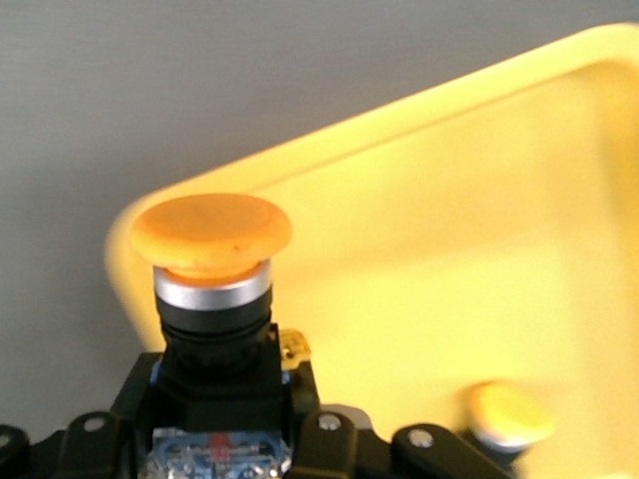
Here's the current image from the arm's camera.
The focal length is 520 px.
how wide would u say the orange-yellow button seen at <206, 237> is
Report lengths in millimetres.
37mm

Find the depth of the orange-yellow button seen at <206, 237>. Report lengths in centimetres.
12.1cm

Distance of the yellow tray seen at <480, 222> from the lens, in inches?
10.6in

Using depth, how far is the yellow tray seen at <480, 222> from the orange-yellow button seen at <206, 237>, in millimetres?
197mm

